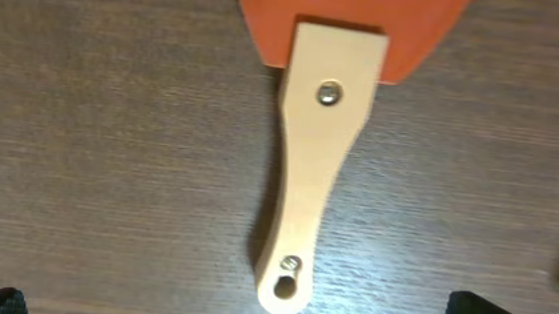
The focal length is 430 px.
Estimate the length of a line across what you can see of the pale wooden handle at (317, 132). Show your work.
Actual span ≈ 12.6 cm
Endpoints: (271, 313), (344, 30)
Span in pixels = √((344 - 271)² + (313 - 30)²) = 292 px
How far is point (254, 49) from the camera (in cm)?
17.6
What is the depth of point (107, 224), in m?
0.199
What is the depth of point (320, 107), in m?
0.166
